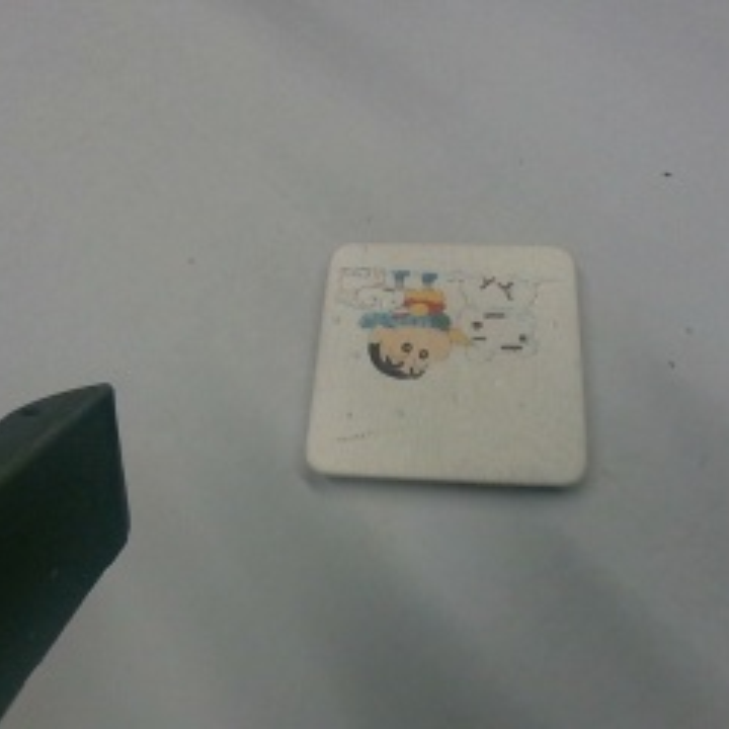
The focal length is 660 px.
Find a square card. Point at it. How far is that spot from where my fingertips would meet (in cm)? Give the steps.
Where the fingertips would meet: pixel (436, 402), depth ≈ 11.2 cm
Square card: pixel (451, 402), depth ≈ 14.1 cm
Ahead = object depth - fingertip depth = 14.1 - 11.2 = 2.9 cm
Right of the fingertips ≈ 0.5 cm
Down from the fingertips ≈ 0.2 cm
Total distance = √(ahead² + right² + down²) = √(2.9² + 0.5² + 0.2²) = 2.9 cm
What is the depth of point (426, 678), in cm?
12.2
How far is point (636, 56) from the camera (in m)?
0.19
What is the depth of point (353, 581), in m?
0.13
